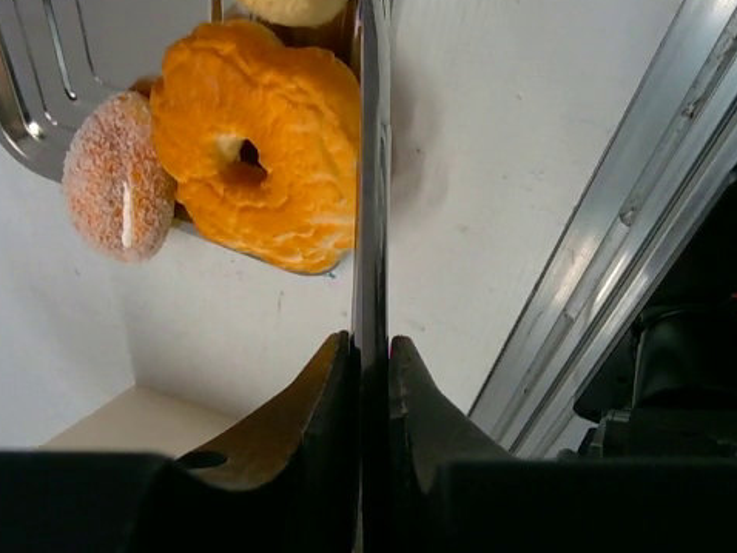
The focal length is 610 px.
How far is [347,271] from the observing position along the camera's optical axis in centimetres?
39.6

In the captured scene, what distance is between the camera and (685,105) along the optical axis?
0.26 meters

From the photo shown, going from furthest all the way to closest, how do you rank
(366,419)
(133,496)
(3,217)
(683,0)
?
(3,217), (683,0), (366,419), (133,496)

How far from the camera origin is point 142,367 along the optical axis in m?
0.59

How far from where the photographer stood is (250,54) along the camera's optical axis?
0.888 ft

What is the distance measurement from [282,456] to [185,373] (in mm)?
515

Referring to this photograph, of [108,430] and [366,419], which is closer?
[366,419]

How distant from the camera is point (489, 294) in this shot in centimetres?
36.3

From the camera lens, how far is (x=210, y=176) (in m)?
0.32

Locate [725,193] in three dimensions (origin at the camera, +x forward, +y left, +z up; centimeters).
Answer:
(26.5, -16.2, 3.8)

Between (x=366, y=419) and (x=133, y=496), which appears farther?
(x=366, y=419)

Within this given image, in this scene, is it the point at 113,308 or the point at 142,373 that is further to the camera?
the point at 142,373

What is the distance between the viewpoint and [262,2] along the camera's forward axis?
25.0cm

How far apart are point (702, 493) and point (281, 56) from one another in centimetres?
26.9

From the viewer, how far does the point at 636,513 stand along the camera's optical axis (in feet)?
0.10

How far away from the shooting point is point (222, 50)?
0.27 m

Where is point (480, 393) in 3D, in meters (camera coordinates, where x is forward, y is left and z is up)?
(0.428, -0.080, -0.084)

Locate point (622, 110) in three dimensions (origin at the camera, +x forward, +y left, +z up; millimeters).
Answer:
(263, -113, 74)

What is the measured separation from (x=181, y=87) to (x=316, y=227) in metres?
0.09

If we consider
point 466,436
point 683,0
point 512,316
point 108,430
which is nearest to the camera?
point 466,436

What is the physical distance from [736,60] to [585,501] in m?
0.27

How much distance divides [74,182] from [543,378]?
1.035ft

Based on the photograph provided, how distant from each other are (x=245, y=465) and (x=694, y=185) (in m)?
0.27
